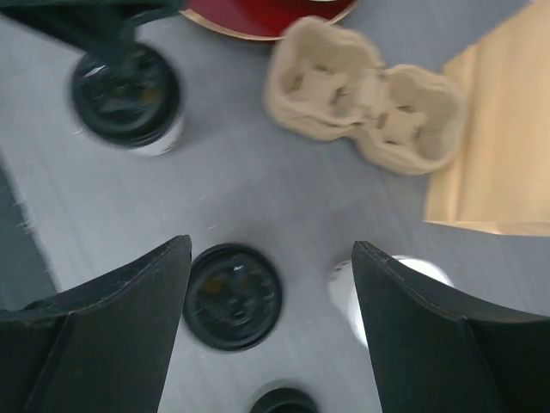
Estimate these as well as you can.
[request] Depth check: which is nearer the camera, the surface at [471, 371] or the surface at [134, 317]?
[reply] The surface at [471, 371]
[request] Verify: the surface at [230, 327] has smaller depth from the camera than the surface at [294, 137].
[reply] Yes
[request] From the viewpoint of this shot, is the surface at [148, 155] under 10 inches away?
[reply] No
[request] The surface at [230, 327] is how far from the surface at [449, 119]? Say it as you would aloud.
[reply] Twelve inches
